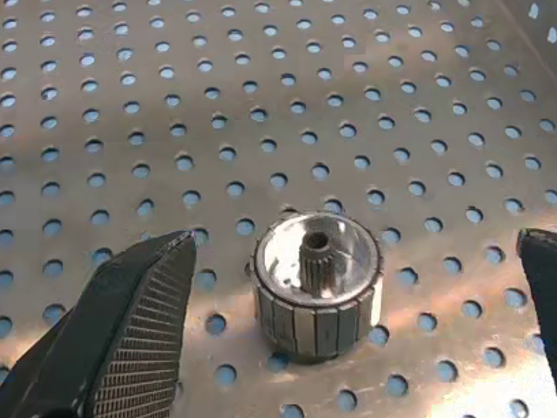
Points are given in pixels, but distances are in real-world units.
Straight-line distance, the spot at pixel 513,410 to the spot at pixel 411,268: 56 mm.
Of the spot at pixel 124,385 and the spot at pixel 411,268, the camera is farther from the spot at pixel 411,268.
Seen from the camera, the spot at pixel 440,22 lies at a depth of 269 mm.
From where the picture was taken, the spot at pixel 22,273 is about 196 mm away.
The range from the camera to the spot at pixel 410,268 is 198 mm.
